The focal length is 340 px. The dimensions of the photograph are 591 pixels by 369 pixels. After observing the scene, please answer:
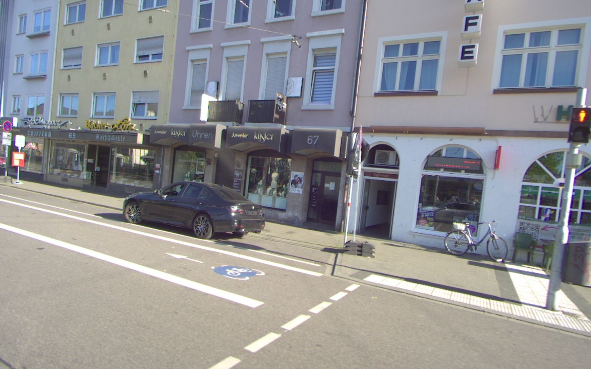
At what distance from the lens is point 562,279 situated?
541 cm

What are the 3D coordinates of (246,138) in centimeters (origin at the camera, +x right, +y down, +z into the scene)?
(-197, -178, 1366)

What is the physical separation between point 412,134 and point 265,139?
545cm

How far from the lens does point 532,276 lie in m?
8.11

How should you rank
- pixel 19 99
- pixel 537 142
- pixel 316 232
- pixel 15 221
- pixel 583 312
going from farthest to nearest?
pixel 19 99, pixel 316 232, pixel 537 142, pixel 15 221, pixel 583 312

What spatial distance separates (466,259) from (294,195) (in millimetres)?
6779

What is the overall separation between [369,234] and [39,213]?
11.0 meters

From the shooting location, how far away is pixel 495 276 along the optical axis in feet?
25.1

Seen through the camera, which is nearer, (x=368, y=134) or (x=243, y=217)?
(x=243, y=217)

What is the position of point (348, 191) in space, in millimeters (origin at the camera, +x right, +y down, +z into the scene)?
(2037, 253, 12789)

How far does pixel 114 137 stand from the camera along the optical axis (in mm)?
17136

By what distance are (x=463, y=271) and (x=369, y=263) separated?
232 centimetres

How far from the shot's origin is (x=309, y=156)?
1361cm

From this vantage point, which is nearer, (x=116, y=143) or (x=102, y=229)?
(x=102, y=229)

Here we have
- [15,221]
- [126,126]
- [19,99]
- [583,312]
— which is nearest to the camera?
[583,312]

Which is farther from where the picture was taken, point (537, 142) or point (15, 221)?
point (537, 142)

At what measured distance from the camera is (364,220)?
45.2 ft

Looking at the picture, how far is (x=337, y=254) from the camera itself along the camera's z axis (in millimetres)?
9027

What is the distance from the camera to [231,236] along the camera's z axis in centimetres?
1019

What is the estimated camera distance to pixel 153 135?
1615 cm

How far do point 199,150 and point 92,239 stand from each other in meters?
9.71

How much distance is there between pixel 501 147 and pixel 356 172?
4482 mm

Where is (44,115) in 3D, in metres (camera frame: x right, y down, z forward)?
(-16.63, -4.41, 22.83)
